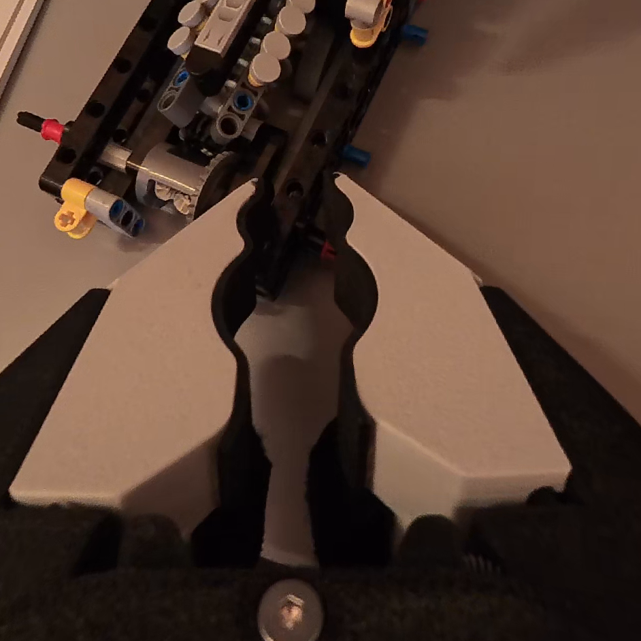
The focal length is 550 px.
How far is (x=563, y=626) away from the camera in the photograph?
55mm

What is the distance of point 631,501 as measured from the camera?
0.225 feet

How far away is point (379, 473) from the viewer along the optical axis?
76 millimetres

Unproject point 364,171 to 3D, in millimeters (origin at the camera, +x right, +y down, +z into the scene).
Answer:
(13, -48, 168)

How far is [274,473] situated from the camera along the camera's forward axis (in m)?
0.156

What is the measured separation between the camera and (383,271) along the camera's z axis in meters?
0.099

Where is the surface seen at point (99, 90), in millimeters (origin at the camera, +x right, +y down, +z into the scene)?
(-66, -68, 150)

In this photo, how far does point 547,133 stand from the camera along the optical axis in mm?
166

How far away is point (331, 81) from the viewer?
0.144 metres

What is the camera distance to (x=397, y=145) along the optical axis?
6.64 inches

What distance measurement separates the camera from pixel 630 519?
67 mm
